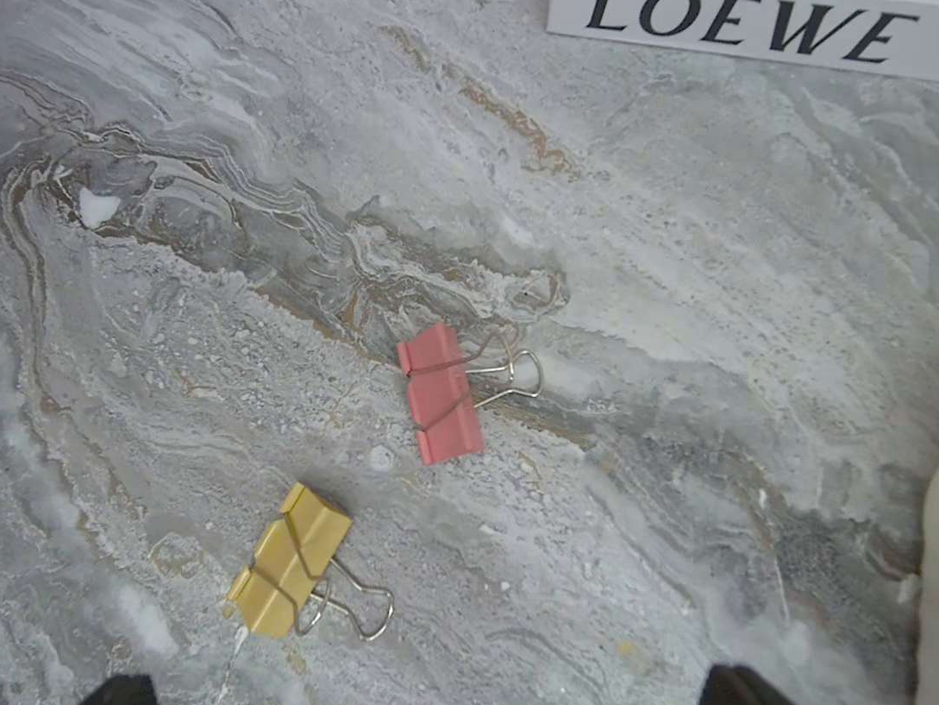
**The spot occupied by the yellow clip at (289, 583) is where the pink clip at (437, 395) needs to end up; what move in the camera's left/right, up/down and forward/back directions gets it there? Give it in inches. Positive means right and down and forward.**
(-2.2, +2.6, -0.7)

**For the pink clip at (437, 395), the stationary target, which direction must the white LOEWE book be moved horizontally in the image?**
left

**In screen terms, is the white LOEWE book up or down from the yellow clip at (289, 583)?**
up

